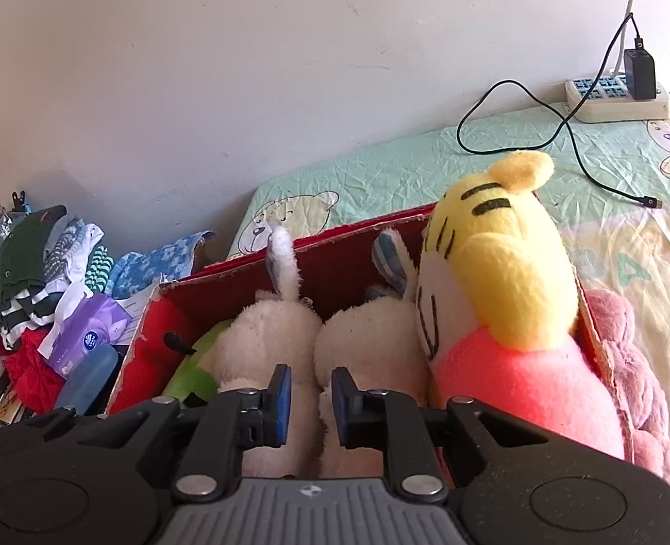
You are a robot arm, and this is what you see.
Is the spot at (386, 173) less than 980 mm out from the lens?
yes
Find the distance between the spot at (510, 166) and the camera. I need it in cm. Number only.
15.3
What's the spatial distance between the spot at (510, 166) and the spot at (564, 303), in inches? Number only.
2.6
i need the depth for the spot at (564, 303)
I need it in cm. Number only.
12.1
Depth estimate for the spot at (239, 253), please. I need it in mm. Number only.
530
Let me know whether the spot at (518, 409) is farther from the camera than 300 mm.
no
